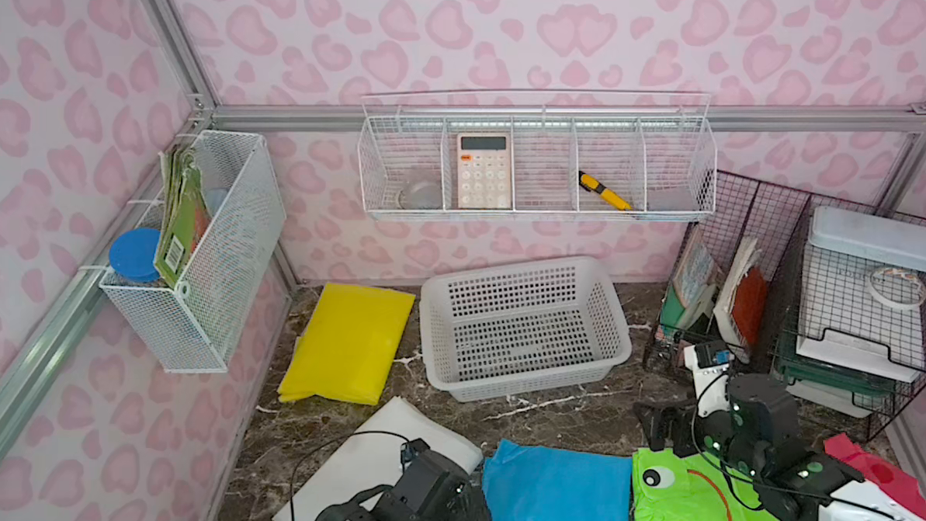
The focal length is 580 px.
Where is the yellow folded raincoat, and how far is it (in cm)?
(348, 350), 111.8 cm
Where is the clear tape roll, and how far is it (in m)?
(417, 194), 0.940 m
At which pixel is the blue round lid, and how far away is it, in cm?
(130, 254), 65.9 cm
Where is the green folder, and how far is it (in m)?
(674, 311), 1.120 m
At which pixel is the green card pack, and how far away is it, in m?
(186, 220), 0.743 m
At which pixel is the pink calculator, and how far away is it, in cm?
(483, 161), 95.3 cm
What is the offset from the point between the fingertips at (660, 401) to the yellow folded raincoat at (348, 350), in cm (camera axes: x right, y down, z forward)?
-54.3, -6.3, 28.2
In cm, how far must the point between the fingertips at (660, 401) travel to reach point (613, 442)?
18.7
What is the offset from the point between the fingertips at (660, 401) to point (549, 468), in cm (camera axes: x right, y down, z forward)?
-15.8, 11.7, 8.9
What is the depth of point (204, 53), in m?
0.903
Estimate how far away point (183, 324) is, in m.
0.743
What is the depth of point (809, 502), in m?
0.578
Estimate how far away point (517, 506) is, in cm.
88.7
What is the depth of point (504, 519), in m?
0.881
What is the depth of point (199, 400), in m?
0.961
